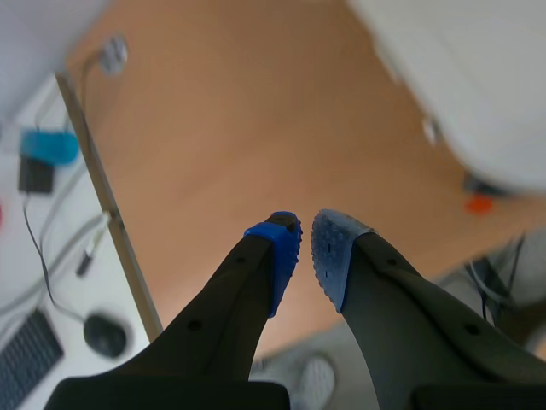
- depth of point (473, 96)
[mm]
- I'd say 167 mm.
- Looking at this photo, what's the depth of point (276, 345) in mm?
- It's 446 mm away.
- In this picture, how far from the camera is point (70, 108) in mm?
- The camera is 649 mm from point (70, 108).
